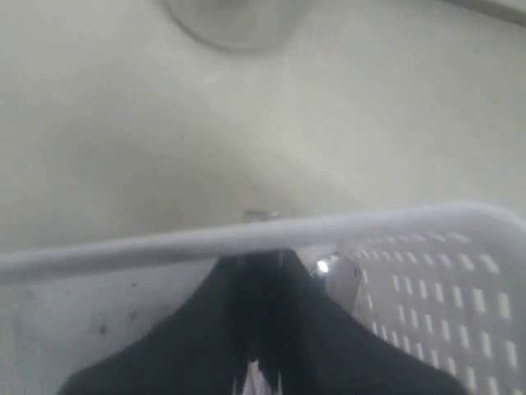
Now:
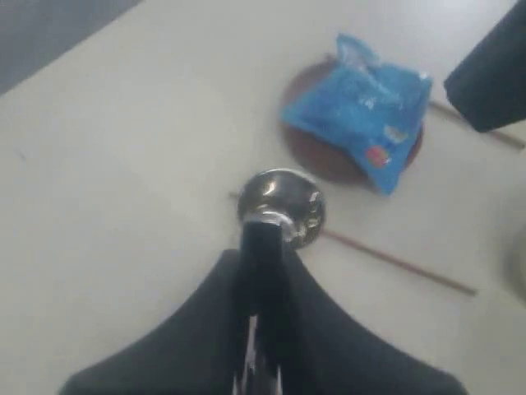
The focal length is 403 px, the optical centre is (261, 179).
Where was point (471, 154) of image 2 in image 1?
out of view
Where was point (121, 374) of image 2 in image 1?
on the gripper
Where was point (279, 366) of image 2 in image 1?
on the gripper
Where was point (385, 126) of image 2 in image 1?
out of view
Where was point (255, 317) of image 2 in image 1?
moved
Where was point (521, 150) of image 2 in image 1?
out of view
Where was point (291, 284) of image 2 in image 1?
on the gripper
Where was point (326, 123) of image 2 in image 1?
out of view
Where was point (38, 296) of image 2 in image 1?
out of view
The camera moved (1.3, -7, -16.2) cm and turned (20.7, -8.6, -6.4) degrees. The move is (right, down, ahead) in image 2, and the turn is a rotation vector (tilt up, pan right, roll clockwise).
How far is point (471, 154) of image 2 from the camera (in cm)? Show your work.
In image 1: out of view, so can't triangulate
Depth by eye ≈ 41.8 cm
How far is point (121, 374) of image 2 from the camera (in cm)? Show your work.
In image 1: it moves with the camera, so can't triangulate
Depth by eye ≈ 5.6 cm
